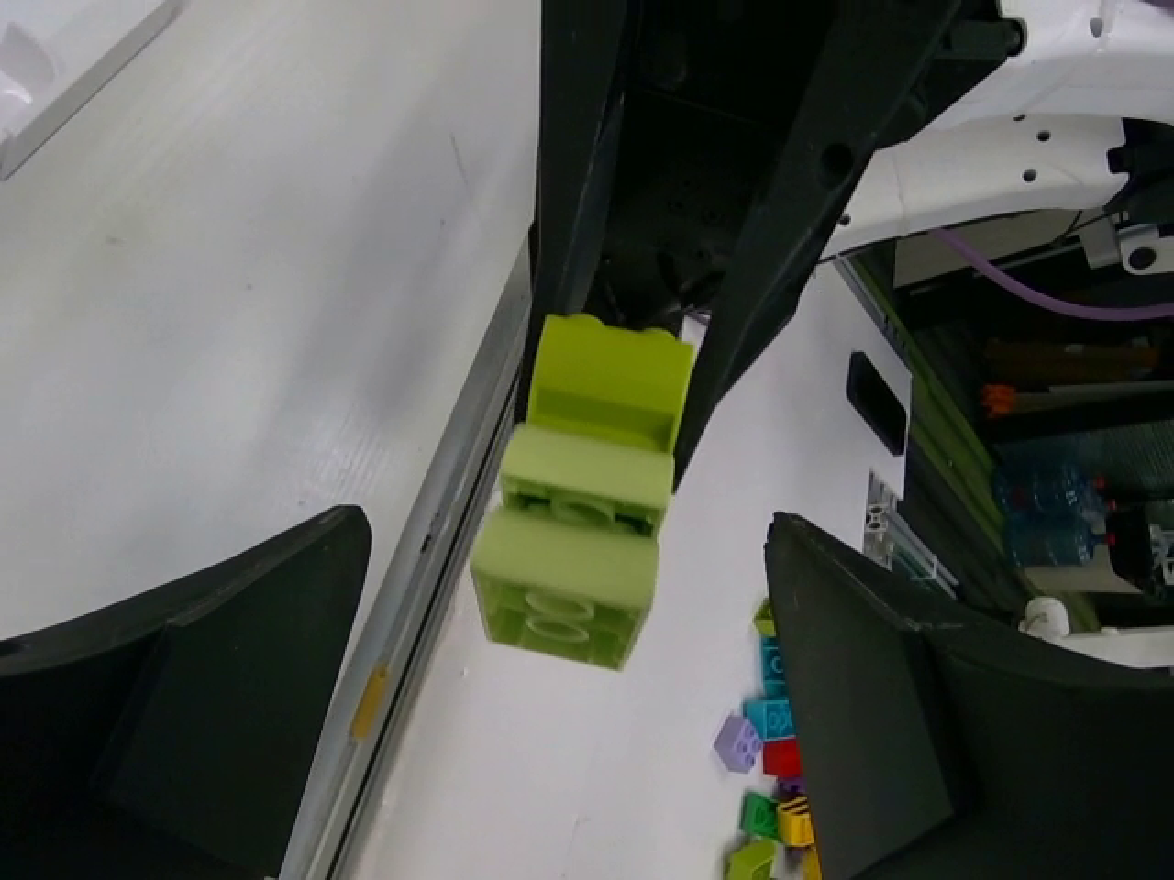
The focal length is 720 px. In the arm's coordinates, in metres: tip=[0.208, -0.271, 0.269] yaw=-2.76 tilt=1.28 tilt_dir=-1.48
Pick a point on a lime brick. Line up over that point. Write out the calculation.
Lime brick: at (564, 591)
Spot straight below the gripper: (557, 527)
Error right in the picture ≈ -0.013 m
Error up in the picture ≈ -0.015 m
Picture right, in the arm's axes = (cos(yaw), sin(yaw)) = (cos(-2.76), sin(-2.76)) = (-0.928, -0.372)
Picture up, in the arm's axes = (-sin(yaw), cos(yaw)) = (0.372, -0.928)
Move = error right × picture right + error up × picture up = -0.013 × (-0.928, -0.372) + (-0.015) × (0.372, -0.928) = (0.006, 0.019) m
Target = tip + move = (0.208, -0.271) + (0.006, 0.019) = (0.214, -0.252) m
Distance to move = √(0.006² + 0.019²) = 0.01992 m
Lined up before the move (within 0.02 m)? 0.01992 < 0.02, so yes
